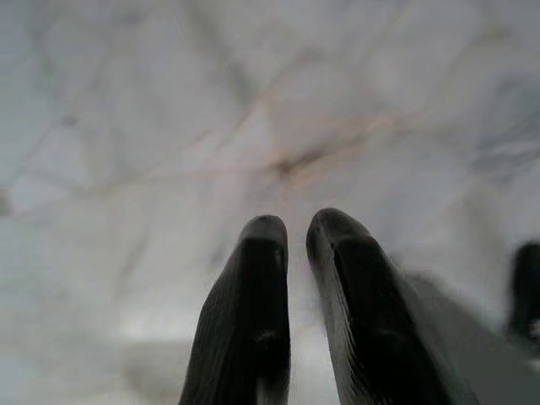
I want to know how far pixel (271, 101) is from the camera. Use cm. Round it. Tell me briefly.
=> The range from the camera to pixel (271, 101) is 71 cm.
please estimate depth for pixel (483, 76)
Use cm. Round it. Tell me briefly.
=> From the lens, pixel (483, 76) is about 73 cm away.
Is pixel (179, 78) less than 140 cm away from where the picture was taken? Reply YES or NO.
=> YES.
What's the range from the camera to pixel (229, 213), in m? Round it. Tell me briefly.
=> Pixel (229, 213) sits 0.68 m from the camera.
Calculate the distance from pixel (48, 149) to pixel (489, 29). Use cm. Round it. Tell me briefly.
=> Straight-line distance, pixel (48, 149) to pixel (489, 29): 101 cm.
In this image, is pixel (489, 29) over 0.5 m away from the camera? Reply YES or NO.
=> YES.
